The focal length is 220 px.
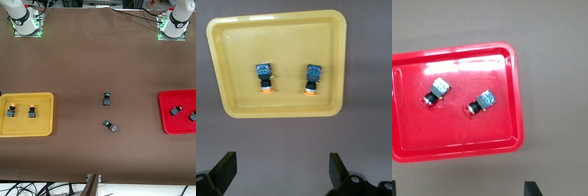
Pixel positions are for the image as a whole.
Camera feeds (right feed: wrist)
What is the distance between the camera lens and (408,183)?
1.769 ft

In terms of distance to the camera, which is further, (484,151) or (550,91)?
(550,91)

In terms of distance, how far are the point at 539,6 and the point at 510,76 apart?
18.8 cm

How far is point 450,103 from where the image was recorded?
0.539 meters

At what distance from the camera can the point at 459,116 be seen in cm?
54.1

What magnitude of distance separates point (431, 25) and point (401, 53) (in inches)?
4.04

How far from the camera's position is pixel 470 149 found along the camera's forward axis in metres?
0.525

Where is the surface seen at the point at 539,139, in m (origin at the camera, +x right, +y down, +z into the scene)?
(0.123, 0.104, 0.556)

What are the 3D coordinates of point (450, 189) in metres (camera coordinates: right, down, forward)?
(-0.102, 0.236, 0.546)

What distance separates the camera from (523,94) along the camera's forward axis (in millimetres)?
552

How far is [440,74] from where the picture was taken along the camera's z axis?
1.760ft

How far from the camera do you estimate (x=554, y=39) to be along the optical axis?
0.553 meters

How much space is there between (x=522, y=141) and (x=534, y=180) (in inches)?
4.61

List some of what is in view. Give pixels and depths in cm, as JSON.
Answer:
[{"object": "red tray", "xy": [394, 109], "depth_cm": 52.6}]

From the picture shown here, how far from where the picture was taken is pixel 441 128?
1.768 ft

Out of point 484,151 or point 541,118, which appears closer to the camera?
point 484,151

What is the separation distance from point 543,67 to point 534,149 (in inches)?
8.25
